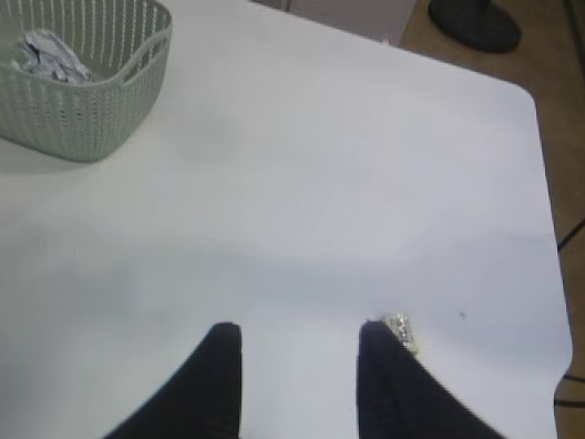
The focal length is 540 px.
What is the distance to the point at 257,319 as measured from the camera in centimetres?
41.1

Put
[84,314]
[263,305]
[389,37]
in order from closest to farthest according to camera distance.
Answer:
1. [84,314]
2. [263,305]
3. [389,37]

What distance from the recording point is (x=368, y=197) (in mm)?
523

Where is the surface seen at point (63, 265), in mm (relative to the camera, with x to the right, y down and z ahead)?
(-170, 34, 406)

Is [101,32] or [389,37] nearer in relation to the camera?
[101,32]

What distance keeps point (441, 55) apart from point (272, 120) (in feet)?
5.492

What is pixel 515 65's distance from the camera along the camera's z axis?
84.69 inches

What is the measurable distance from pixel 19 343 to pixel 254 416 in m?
0.163

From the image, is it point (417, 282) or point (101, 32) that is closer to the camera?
point (417, 282)

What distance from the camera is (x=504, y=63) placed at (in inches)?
84.29

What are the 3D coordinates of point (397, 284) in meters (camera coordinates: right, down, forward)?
(0.089, 0.055, 0.463)

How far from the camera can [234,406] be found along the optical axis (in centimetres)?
10.4

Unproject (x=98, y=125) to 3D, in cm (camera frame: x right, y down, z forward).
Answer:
(-15.6, -7.5, 43.9)

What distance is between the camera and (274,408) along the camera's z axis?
1.218 ft

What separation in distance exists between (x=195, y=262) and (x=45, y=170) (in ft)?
0.502

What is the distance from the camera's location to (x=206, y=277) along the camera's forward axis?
1.397 ft

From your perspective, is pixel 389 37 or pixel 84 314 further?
pixel 389 37

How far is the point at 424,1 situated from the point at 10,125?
2187mm

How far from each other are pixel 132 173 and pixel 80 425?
8.56 inches

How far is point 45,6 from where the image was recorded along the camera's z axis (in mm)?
526

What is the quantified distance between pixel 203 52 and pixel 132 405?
1.319 feet

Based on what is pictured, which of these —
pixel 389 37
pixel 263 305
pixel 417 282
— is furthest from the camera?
pixel 389 37

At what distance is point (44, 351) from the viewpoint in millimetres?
363
